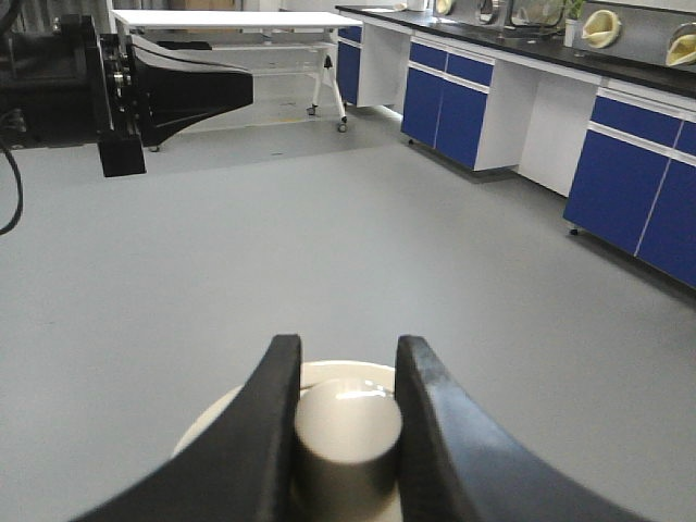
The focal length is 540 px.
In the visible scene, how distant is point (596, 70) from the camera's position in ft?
7.28

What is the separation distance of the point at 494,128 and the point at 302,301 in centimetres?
162.5

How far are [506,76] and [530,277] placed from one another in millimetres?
1185

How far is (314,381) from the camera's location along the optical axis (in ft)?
0.57

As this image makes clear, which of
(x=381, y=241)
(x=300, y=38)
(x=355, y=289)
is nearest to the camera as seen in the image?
(x=355, y=289)

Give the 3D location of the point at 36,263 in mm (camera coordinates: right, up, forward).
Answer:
(-1172, -76, 2066)

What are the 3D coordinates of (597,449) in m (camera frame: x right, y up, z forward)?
(0.661, -0.540, 1.416)

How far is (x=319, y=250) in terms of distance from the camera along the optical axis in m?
2.28

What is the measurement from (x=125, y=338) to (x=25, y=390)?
30.4 cm

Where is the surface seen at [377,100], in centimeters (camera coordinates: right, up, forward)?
(25.5, 110.6, 415.2)

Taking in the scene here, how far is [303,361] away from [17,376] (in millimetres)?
804

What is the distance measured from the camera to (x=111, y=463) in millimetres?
1301

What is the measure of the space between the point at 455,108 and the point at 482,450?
3.16 metres

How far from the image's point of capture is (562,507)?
62 millimetres

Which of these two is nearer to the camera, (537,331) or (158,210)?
(537,331)

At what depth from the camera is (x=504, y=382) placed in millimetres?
1619

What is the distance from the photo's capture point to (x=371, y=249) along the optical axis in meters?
2.32

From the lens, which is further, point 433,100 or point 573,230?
point 433,100

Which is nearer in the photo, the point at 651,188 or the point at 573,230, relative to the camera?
the point at 651,188

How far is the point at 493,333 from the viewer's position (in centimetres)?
183.4

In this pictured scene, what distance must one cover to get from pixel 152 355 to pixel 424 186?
182.7 cm

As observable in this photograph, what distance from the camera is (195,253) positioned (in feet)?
7.21

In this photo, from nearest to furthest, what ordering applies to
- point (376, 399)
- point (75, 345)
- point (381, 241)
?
point (376, 399)
point (75, 345)
point (381, 241)
